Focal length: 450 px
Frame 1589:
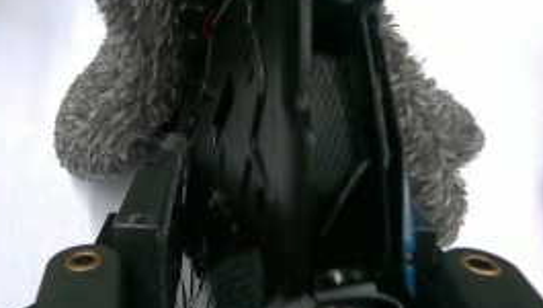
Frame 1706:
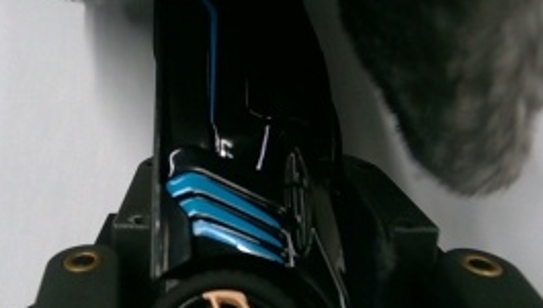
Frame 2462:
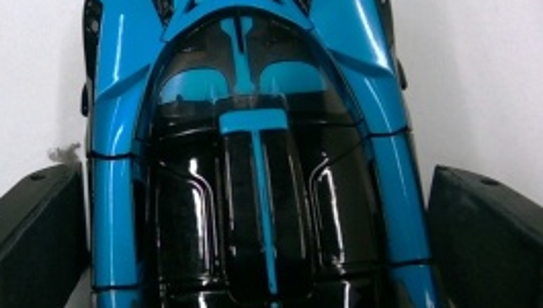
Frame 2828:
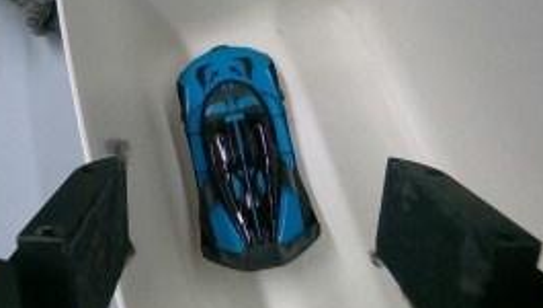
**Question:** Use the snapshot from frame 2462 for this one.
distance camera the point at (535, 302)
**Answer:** 68 millimetres

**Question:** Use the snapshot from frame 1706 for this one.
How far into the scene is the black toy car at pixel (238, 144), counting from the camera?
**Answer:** 78 millimetres

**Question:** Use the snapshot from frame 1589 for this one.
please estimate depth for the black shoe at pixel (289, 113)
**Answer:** 59 millimetres

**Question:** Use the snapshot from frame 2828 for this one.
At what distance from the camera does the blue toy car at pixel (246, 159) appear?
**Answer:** 266 millimetres

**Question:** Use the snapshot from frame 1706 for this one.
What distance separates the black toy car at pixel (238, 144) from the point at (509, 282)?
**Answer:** 45 millimetres

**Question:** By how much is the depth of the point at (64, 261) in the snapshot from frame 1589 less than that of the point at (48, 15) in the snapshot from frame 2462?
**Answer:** 56 millimetres

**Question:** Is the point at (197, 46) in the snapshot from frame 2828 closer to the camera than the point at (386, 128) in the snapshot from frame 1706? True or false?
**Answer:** false

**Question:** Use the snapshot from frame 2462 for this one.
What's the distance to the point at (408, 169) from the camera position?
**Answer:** 78 millimetres

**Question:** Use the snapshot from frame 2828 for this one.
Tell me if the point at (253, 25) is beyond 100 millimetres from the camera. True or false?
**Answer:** true

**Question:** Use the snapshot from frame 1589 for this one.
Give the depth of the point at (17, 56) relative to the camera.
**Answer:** 227 millimetres

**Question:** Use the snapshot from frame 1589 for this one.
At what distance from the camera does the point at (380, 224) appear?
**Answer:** 64 millimetres

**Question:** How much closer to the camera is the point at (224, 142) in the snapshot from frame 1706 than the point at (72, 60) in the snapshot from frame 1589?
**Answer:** 154 millimetres

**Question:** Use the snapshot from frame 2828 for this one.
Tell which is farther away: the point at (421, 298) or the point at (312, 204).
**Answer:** the point at (312, 204)

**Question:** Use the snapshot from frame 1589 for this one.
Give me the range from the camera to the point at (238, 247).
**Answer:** 69 millimetres

